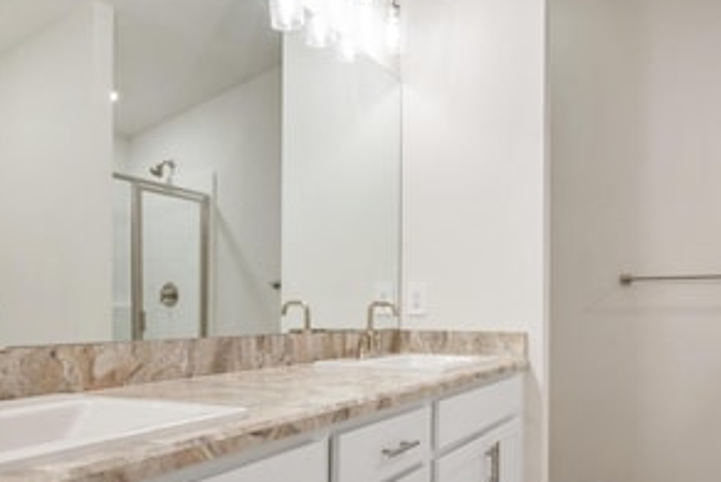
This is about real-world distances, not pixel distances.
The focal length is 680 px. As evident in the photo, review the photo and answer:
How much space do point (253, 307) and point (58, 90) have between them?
0.74 meters

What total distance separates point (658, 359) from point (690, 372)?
14cm

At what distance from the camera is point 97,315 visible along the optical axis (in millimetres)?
1340

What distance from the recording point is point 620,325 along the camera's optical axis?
119 inches

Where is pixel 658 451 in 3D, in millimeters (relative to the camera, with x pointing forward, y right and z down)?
(2918, 1319, 933)

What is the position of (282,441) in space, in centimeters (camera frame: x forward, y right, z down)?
(100, -11, 30)

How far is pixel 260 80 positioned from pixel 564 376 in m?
2.03

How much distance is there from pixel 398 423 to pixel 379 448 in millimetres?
95

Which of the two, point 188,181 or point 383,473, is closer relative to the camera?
point 383,473

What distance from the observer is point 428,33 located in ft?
8.45

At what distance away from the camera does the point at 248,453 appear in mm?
933

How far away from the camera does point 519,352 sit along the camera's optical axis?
227cm

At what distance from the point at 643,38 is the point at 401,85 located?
4.14 feet

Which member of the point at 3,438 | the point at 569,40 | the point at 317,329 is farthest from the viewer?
the point at 569,40

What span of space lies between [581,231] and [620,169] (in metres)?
0.32

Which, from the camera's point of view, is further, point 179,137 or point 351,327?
point 351,327

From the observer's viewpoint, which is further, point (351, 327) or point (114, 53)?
point (351, 327)

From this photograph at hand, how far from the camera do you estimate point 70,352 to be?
4.17 feet

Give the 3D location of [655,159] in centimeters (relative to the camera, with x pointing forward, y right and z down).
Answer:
(303, 131, -35)

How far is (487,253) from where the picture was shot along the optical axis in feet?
7.78

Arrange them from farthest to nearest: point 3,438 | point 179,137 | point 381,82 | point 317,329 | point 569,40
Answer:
point 569,40, point 381,82, point 317,329, point 179,137, point 3,438

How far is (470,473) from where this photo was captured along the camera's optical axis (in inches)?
67.9

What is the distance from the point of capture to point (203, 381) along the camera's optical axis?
4.92 feet
